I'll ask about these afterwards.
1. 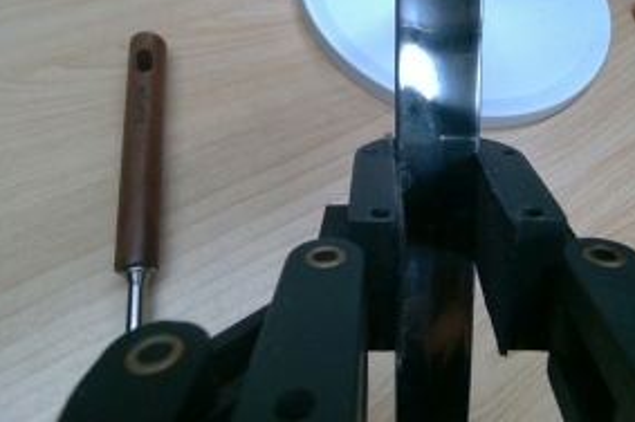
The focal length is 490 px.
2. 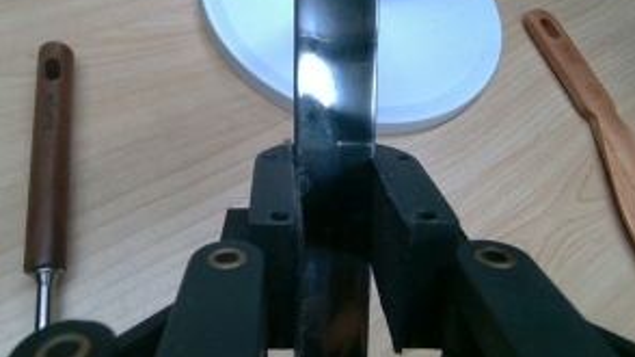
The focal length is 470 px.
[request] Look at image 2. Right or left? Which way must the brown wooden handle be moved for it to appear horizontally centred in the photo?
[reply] right
